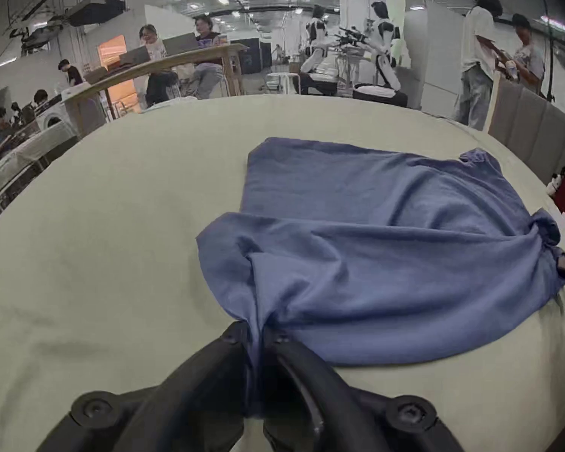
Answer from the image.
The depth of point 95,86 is 105.4 centimetres.
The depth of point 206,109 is 61.4 centimetres.
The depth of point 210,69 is 181.9 centimetres.
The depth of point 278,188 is 23.8 centimetres.
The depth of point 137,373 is 10.5 centimetres.
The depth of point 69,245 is 18.6 centimetres.
